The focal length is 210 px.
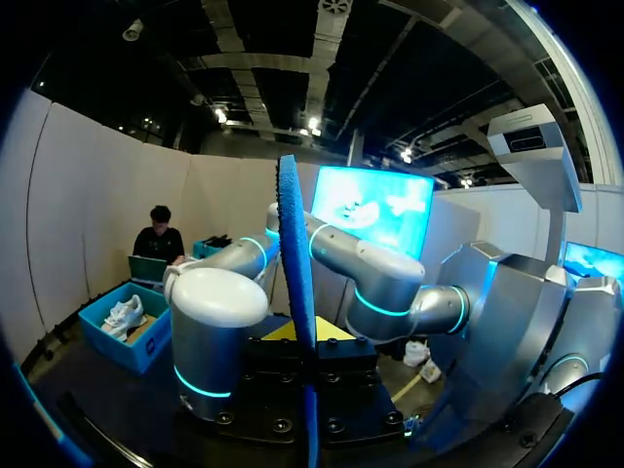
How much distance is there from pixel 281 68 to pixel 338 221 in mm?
3656

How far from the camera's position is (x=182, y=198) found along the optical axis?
2502 mm

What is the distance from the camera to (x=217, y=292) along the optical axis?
0.159 metres

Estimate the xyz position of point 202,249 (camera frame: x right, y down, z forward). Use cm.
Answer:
(-107.4, 10.2, 185.5)

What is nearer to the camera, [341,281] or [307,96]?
[341,281]

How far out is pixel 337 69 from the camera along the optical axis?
3017 mm

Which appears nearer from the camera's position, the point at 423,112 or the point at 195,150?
the point at 423,112

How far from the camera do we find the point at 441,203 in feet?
6.890

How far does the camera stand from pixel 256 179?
2381 mm

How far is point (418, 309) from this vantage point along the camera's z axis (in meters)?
0.364

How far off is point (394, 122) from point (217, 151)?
5.468 meters

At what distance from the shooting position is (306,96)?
399.2 centimetres

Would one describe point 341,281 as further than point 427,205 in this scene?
Yes

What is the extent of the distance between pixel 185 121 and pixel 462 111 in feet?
23.937

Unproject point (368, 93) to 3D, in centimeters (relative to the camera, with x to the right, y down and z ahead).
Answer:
(125.7, -317.3, 354.5)

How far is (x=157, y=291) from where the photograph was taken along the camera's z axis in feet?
3.019

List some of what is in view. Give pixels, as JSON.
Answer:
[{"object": "insole", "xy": [297, 274]}]

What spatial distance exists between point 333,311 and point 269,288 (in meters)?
0.810
